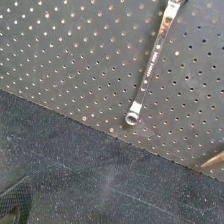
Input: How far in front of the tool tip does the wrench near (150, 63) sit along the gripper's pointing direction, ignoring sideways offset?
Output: About 19.8 centimetres.
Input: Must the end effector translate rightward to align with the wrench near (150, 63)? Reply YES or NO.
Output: YES.
